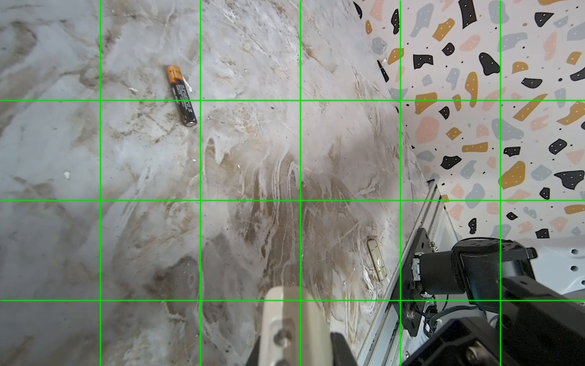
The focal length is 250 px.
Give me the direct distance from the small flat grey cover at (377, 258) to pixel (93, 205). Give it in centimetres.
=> 31.9
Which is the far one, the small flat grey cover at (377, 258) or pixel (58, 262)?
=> small flat grey cover at (377, 258)
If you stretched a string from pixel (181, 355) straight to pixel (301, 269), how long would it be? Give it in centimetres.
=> 12.4
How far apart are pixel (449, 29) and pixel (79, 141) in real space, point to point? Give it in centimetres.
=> 66.3
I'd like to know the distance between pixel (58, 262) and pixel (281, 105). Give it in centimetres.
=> 23.2
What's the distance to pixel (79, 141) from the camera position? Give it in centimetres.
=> 15.5
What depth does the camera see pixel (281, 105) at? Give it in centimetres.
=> 29.7
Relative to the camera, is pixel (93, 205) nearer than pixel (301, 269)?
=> Yep
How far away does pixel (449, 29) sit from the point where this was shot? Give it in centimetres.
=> 55.0
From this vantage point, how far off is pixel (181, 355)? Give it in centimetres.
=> 15.4
